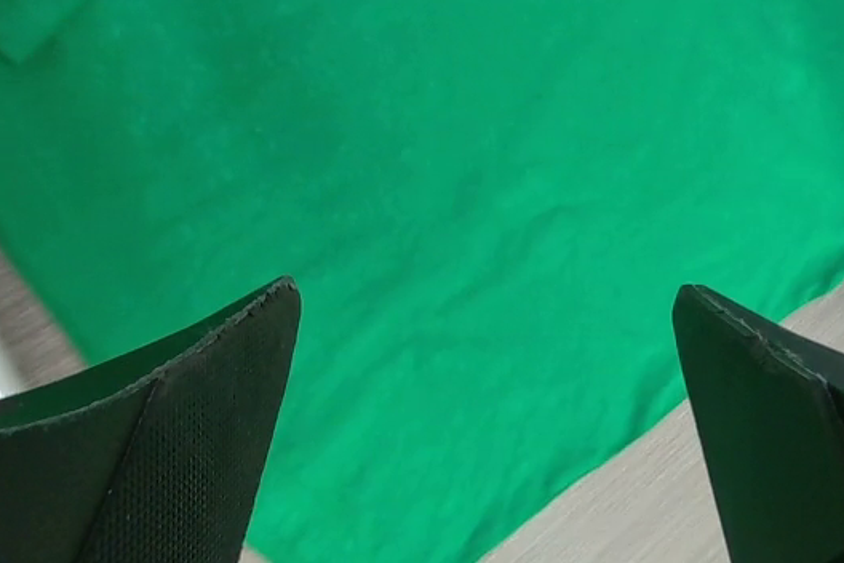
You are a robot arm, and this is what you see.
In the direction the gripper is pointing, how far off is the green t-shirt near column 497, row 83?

0.137 m from the fingertips.

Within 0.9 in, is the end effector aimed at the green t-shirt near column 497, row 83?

no

